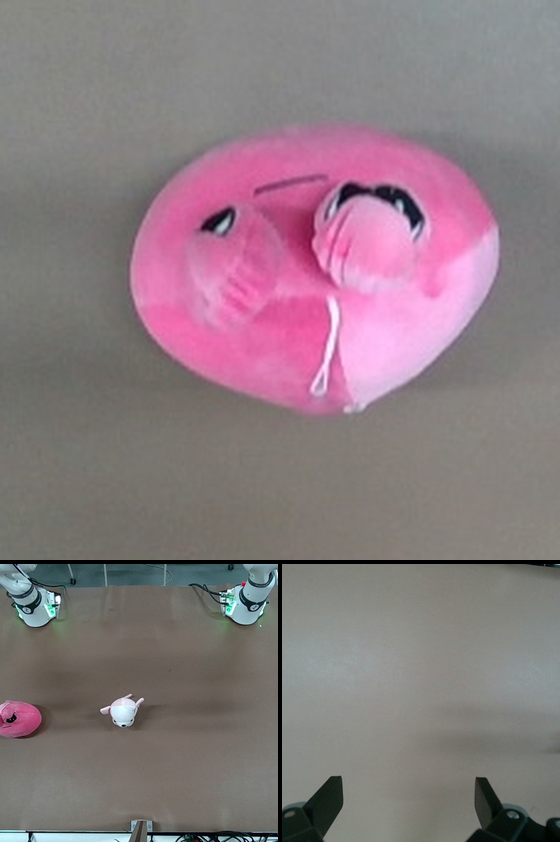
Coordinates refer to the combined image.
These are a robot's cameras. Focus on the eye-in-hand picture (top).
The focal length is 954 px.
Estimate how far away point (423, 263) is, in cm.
43.7
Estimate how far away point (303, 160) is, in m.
0.447
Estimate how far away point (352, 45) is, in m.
0.547
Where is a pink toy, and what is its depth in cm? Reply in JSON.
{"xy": [320, 268], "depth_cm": 41.8}
